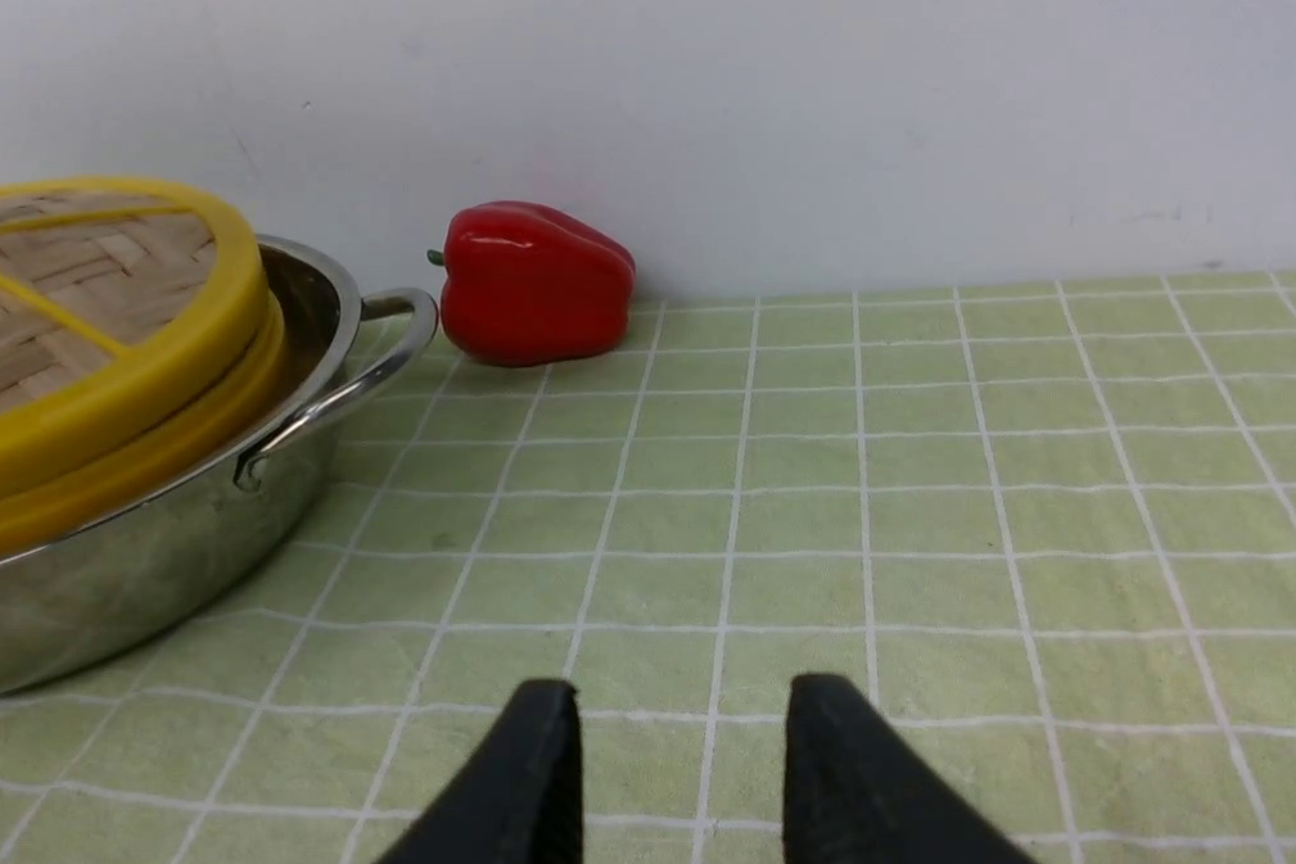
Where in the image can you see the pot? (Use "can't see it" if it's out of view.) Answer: <114, 582>
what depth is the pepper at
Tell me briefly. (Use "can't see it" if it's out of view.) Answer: The distance between the lens and the pepper is 45.6 centimetres.
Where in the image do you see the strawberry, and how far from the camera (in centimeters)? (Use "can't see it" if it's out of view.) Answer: can't see it
